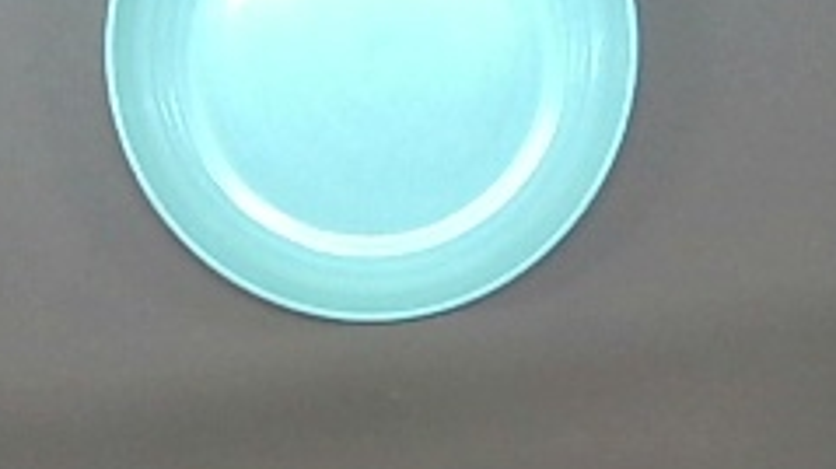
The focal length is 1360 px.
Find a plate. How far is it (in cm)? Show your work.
Location: (369, 5)
Edge pixels: (106, 47), (634, 47)
Span in the image = 634 - 106 = 528 px
Real span ≈ 19.7 cm
Distance from the camera = focal length * real span / span in the image = 1360 * 19.7 / 528 = 50.7 cm
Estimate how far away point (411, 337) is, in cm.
55.1
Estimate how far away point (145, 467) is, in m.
0.562
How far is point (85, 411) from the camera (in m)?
0.556
